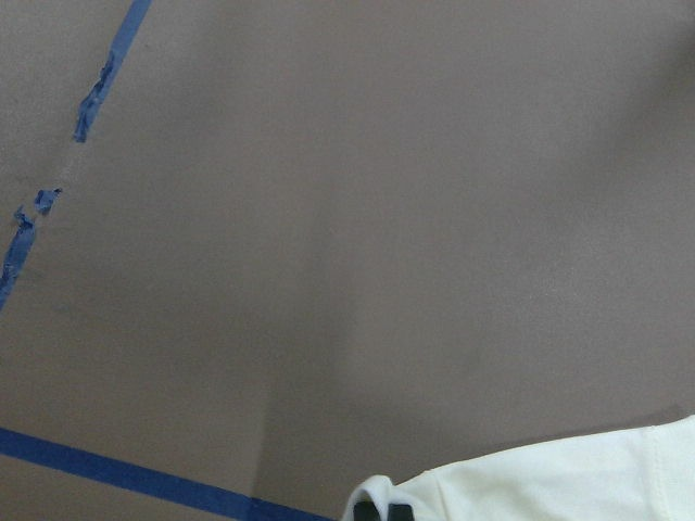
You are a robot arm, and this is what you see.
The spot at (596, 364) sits 25 centimetres from the camera.
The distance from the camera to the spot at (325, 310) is 24 centimetres.
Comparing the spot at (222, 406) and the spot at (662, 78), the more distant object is the spot at (662, 78).
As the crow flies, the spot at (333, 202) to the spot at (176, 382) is 11 centimetres.
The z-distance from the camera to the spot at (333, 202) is 26 centimetres.
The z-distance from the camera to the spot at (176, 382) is 23 centimetres.
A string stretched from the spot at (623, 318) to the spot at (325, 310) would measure 15 centimetres.
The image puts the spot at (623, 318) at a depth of 26 centimetres.
